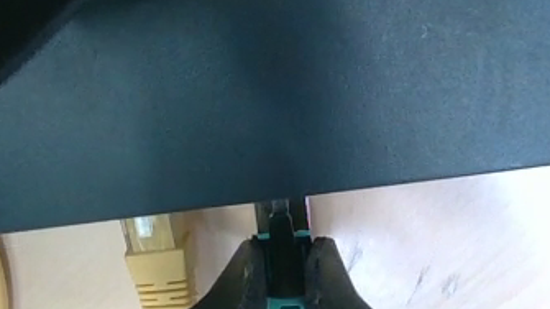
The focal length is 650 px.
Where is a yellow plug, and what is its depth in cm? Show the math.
Pixel: (155, 257)
Edges: (132, 277), (186, 269)
Size in the image = sqrt((186 - 132)^2 + (277 - 269)^2) = 55 px
Physical size ≈ 1.2 cm
Distance = focal length * physical size / size in the image = 650 * 1.2 / 55 = 14.2 cm
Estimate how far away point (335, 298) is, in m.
0.104
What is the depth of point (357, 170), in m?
0.118
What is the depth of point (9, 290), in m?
0.163
